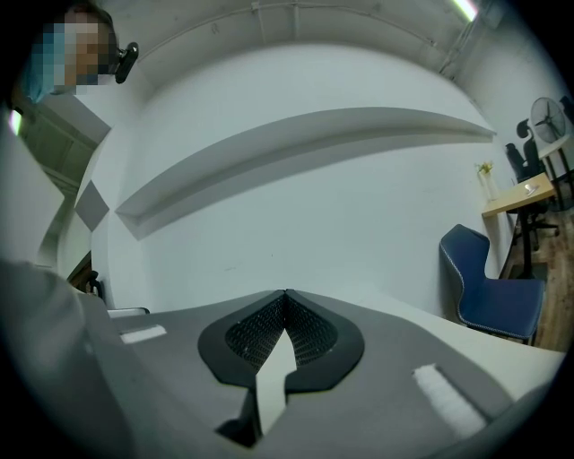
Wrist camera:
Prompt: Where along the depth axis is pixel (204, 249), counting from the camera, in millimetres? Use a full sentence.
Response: Pixel (204, 249) is at a depth of 522 mm.

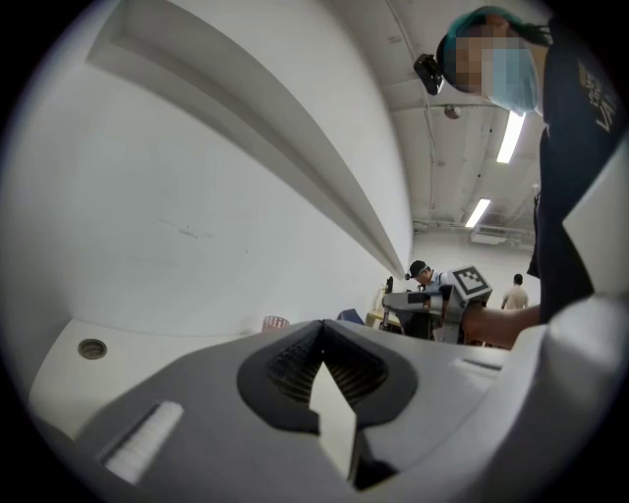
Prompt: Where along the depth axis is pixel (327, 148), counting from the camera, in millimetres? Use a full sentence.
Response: Pixel (327, 148) is at a depth of 495 mm.

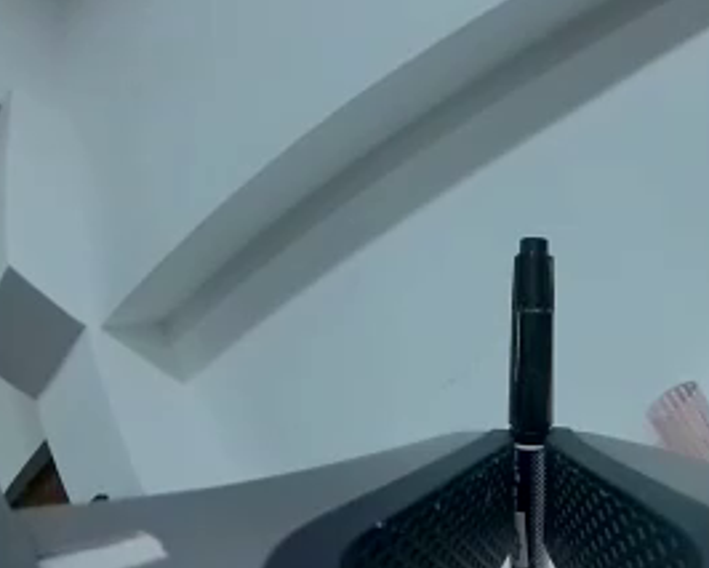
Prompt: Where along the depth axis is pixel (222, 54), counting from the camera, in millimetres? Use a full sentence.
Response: Pixel (222, 54) is at a depth of 753 mm.

